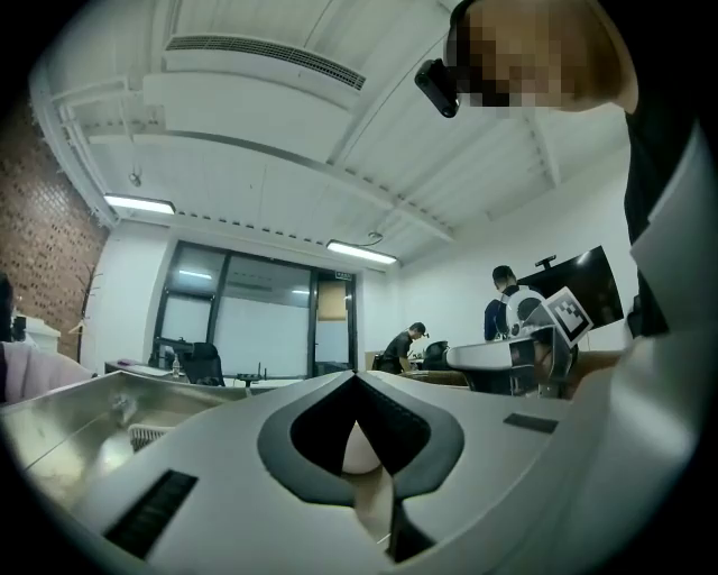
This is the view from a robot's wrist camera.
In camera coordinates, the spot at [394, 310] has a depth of 3.87 m.
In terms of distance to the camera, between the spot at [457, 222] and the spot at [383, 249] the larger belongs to the spot at [383, 249].
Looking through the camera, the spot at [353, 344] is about 3.46 m away.
